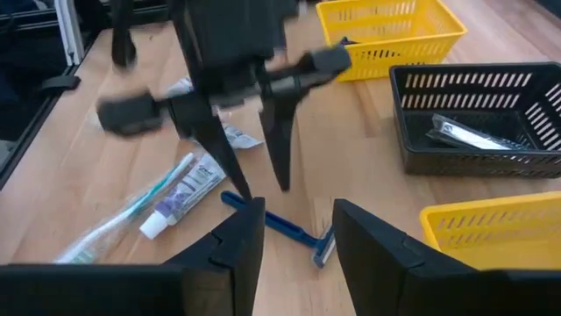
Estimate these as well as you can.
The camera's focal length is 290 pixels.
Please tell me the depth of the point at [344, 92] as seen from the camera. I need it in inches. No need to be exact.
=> 14
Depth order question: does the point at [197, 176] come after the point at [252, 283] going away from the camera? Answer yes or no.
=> Yes
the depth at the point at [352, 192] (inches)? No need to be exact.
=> 11
